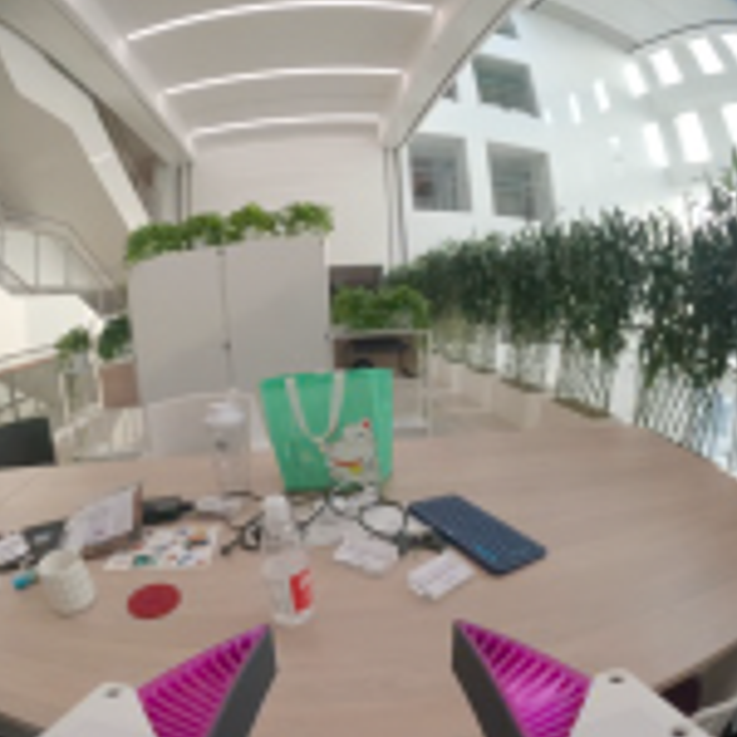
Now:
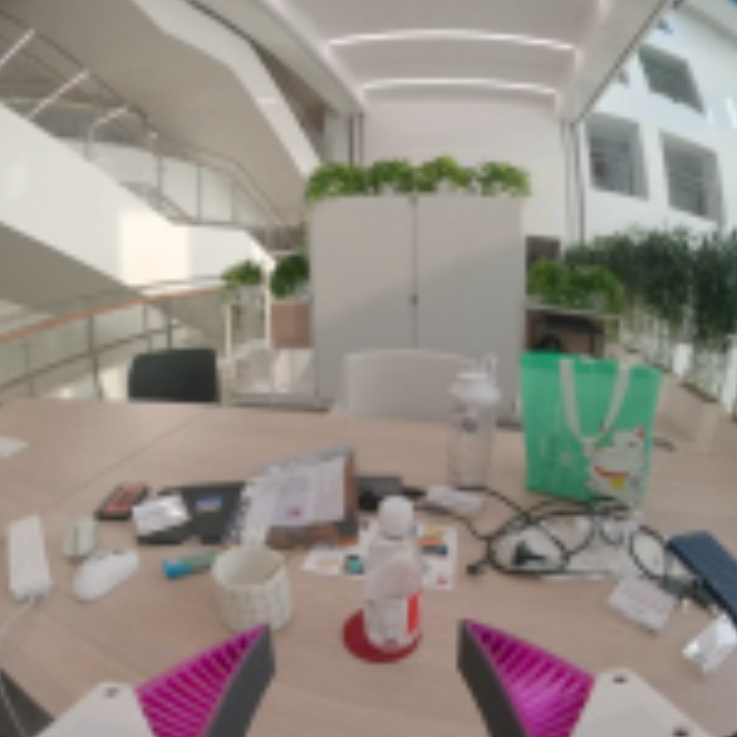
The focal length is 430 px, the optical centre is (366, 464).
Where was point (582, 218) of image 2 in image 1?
[404, 241]
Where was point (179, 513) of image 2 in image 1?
[22, 546]
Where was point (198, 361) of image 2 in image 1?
[36, 429]
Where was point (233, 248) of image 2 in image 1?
[66, 315]
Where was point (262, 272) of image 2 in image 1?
[90, 337]
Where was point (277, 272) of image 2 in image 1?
[104, 336]
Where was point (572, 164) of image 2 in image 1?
[394, 189]
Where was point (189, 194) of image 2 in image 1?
[27, 262]
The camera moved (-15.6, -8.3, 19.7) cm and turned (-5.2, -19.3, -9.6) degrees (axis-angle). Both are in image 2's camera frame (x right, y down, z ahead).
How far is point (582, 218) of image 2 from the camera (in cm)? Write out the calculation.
Same point in image 1: (404, 241)
Lens distortion: too large to triangulate
Depth ≈ 507.4 cm
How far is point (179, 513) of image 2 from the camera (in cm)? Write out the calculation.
Same point in image 1: (22, 546)
Lens distortion: too large to triangulate
Depth ≈ 65.9 cm
